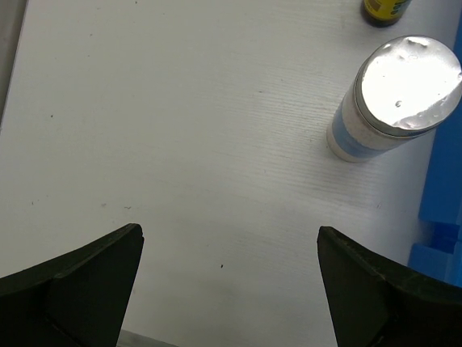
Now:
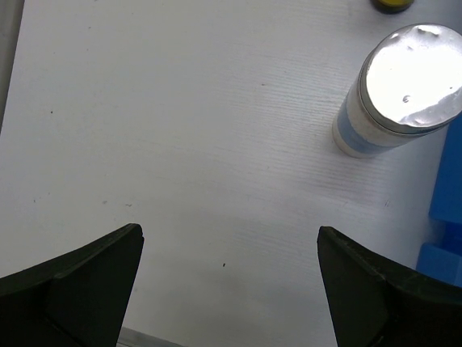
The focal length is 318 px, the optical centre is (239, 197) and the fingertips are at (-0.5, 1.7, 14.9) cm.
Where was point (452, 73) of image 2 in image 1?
[439, 81]
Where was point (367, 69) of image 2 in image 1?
[362, 76]
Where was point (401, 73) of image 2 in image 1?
[393, 80]
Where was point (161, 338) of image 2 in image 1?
[158, 340]
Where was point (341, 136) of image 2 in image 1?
[335, 140]
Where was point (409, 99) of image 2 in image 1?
[401, 103]
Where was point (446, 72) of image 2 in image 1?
[433, 80]
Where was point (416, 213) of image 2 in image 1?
[406, 216]
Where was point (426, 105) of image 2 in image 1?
[417, 111]
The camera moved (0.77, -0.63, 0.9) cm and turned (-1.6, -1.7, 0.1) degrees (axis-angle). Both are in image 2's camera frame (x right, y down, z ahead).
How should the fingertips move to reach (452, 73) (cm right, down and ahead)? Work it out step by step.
In image 1: (439, 81)
Lens distortion: small
With the camera's turn undone = (439, 81) rotated by (1.6, 1.7, -0.1) degrees = (454, 68)
Parallax in y = 68 - 73 = -5 px, too small to triangulate
Depth ≈ 16.3 cm
Right of the camera ≈ 11.1 cm
Down from the camera ≈ -6.4 cm
Offset = (right, down, depth) - fingertips = (11.1, -6.4, 16.3) - (-0.5, 1.7, 14.9) = (11.6, -8.1, 1.4) cm
Would closing now pinch that exact spot? no
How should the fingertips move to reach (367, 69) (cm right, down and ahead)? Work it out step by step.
In image 1: (362, 76)
Lens distortion: small
With the camera's turn undone = (362, 76) rotated by (1.6, 1.7, -0.1) degrees = (374, 64)
Parallax in x = 374 - 367 = 7 px, too small to triangulate
Depth ≈ 17.3 cm
Right of the camera = (x - centre x) × depth / focal length = (367 - 239) × 17.3 / 318 = 7.0 cm
Down from the camera = (y - centre y) × depth / focal length = (69 - 197) × 17.3 / 318 = -7.0 cm
Offset = (right, down, depth) - fingertips = (7.0, -7.0, 17.3) - (-0.5, 1.7, 14.9) = (7.5, -8.7, 2.4) cm
Would closing now pinch that exact spot? no
